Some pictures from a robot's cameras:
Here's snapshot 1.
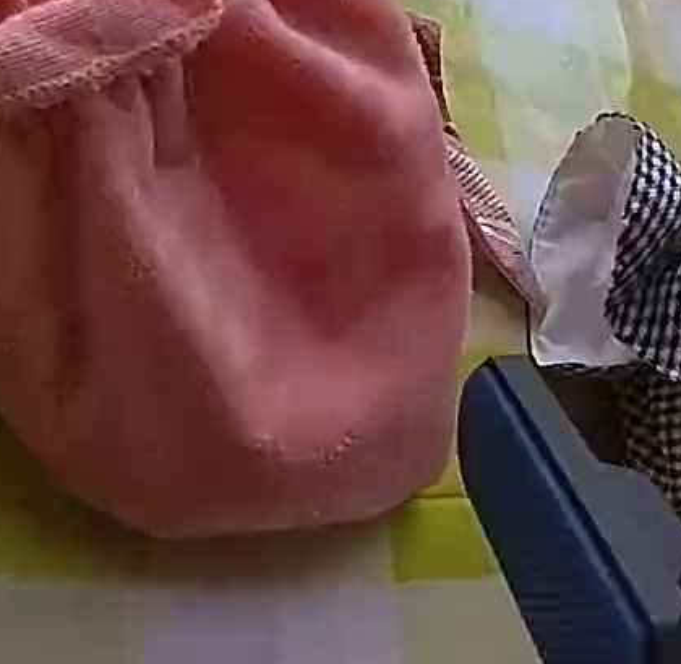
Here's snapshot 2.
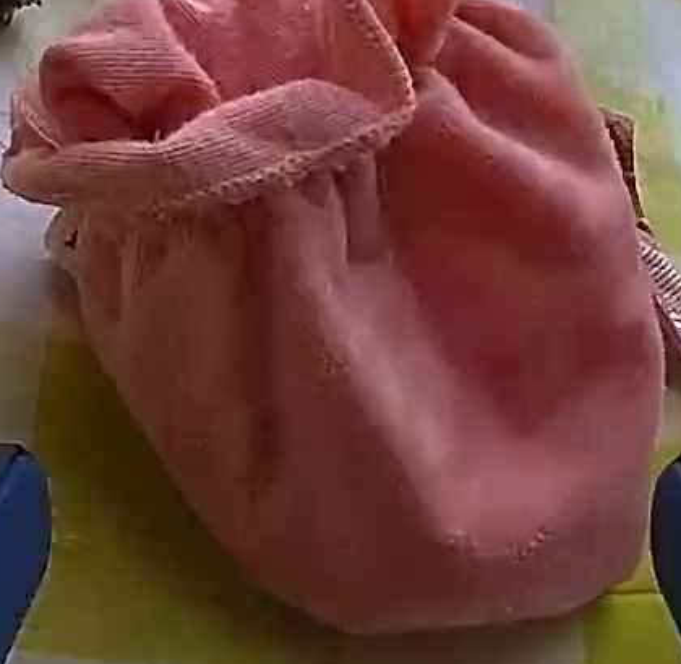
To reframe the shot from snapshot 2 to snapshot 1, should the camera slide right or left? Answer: right
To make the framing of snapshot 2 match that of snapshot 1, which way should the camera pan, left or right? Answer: right
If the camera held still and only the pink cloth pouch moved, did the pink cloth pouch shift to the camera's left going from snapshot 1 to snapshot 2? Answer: no
